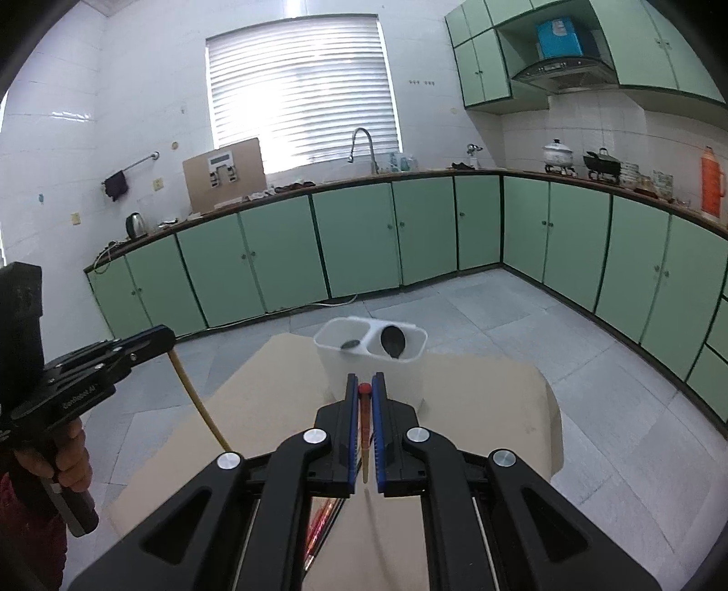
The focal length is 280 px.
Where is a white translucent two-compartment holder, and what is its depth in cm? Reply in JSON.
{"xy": [367, 358], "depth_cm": 33.7}
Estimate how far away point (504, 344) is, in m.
1.250
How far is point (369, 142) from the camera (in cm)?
177.4
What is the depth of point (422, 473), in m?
0.069
